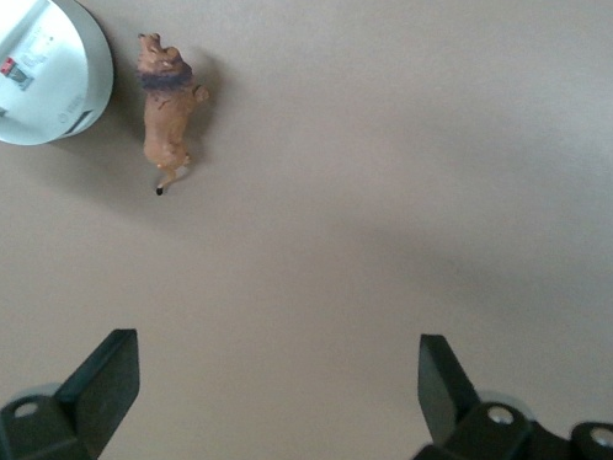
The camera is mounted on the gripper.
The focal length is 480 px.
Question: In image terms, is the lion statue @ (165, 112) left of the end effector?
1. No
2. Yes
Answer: 2

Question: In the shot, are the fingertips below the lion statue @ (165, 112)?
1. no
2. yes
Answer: 2

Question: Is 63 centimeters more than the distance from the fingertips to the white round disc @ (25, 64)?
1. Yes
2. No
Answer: 1

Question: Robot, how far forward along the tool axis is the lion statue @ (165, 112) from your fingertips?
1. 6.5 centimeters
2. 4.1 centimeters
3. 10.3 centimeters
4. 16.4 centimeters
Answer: 4

